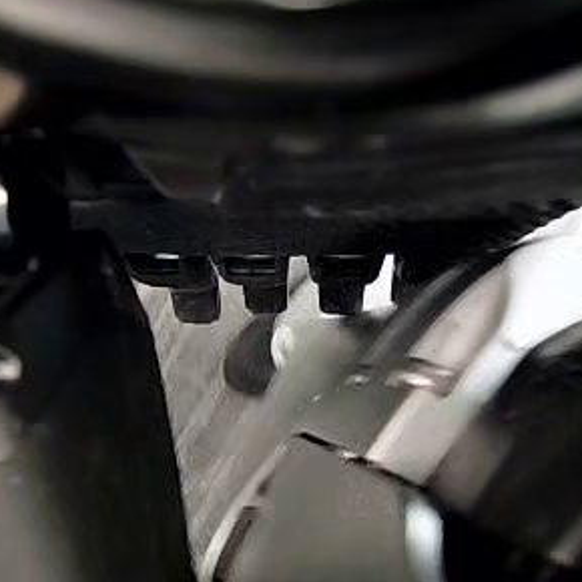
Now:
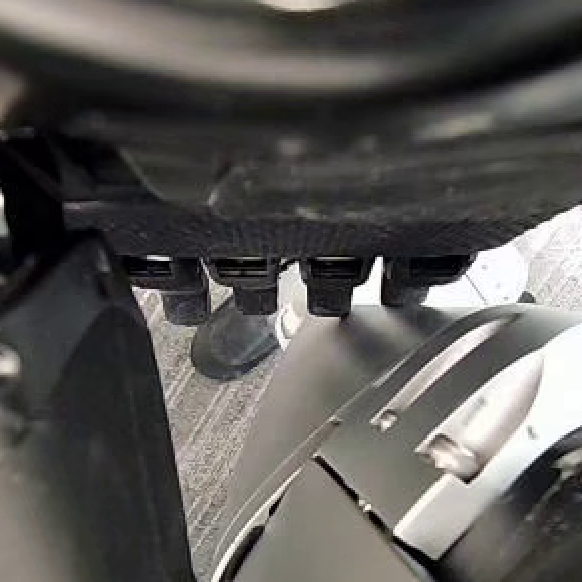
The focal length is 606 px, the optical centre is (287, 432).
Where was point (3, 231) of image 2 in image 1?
on the gripper
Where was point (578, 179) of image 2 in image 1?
on the gripper
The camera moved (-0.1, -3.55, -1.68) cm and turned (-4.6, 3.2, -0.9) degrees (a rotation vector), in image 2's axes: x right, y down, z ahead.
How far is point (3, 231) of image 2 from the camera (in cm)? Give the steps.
Same point in image 1: it moves with the camera, so can't triangulate
Estimated depth: about 5.2 cm
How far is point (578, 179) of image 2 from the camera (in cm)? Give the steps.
Same point in image 1: it moves with the camera, so can't triangulate
Estimated depth: about 5.6 cm
